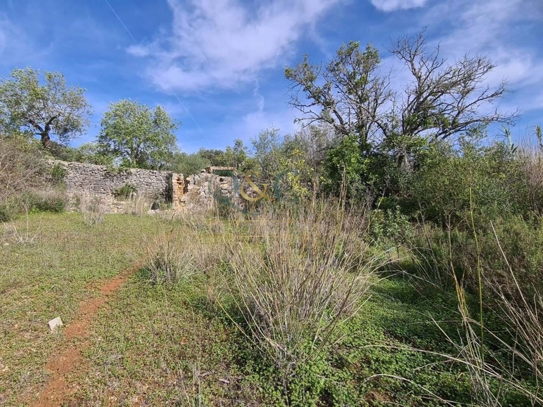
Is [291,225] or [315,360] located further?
[291,225]

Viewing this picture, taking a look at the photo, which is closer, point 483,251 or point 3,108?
point 483,251

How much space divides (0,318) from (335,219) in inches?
143

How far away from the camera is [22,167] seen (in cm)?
877

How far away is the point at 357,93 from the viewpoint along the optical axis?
1037cm

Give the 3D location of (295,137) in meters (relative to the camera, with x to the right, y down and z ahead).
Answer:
(1.35, -3.97, 14.90)

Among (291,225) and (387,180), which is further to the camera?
(387,180)

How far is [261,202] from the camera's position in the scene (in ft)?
12.5

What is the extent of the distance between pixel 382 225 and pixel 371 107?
658cm

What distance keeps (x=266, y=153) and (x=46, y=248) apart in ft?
39.9

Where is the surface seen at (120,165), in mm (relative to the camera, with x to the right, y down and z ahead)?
(-8990, -2269, 13906)

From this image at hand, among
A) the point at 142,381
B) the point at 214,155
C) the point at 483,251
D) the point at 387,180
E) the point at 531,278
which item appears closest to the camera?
the point at 142,381

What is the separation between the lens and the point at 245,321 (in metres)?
2.68

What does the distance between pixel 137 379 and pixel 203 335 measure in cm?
66

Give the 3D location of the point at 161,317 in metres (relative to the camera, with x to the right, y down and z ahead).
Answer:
(-1.25, 1.28, 2.69)

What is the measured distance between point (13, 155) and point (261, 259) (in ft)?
37.9

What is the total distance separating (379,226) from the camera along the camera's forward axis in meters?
5.55

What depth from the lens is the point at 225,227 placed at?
4244 millimetres

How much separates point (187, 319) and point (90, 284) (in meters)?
1.79

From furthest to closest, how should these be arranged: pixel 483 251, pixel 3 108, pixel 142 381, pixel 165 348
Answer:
pixel 3 108 > pixel 483 251 > pixel 165 348 > pixel 142 381

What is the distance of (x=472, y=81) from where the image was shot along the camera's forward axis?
9.42 m

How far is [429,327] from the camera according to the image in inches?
103

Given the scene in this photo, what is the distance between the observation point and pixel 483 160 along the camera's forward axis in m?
5.89
